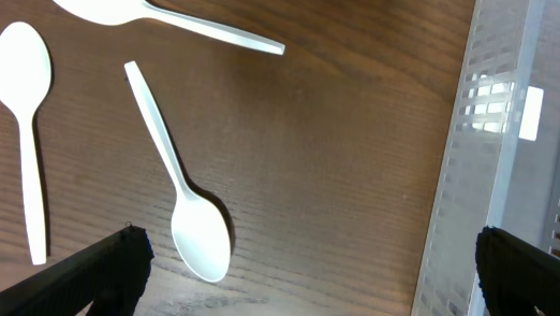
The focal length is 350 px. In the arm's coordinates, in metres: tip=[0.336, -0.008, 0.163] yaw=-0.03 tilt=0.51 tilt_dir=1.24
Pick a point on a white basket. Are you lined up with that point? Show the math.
White basket: pixel (546, 172)
Going straight down, the gripper lands at: (269, 174)
Offset right in the picture ≈ 0.238 m
Offset up in the picture ≈ 0.001 m
Picture right, in the arm's axes = (cos(yaw), sin(yaw)) = (cos(-0.03), sin(-0.03)) = (1.000, -0.030)
Picture up, in the arm's axes = (-sin(yaw), cos(yaw)) = (0.030, 1.000)
Move = offset right · picture right + offset up · picture up = 0.238 · (1.000, -0.030) + 0.001 · (0.030, 1.000) = (0.238, -0.006) m
Goal = tip + move = (0.336, -0.008) + (0.238, -0.006) = (0.574, -0.014) m
Distance to move = √(0.238² + (-0.006)²) = 0.238 m
Lined up (within 0.02 m)? 0.238 ≥ 0.02, so no
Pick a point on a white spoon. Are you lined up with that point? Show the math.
White spoon: pixel (21, 65)
Going straight down, the gripper lands at: (269, 174)
Offset right in the picture ≈ -0.175 m
Offset up in the picture ≈ 0.078 m
Picture right, in the arm's axes = (cos(yaw), sin(yaw)) = (cos(-0.03), sin(-0.03)) = (1.000, -0.030)
Picture up, in the arm's axes = (-sin(yaw), cos(yaw)) = (0.030, 1.000)
Move = offset right · picture right + offset up · picture up = -0.175 · (1.000, -0.030) + 0.078 · (0.030, 1.000) = (-0.173, 0.083) m
Goal = tip + move = (0.336, -0.008) + (-0.173, 0.083) = (0.163, 0.075) m
Distance to move = √((-0.173)² + 0.083²) = 0.192 m
Lined up (within 0.02 m)? 0.192 ≥ 0.02, so no
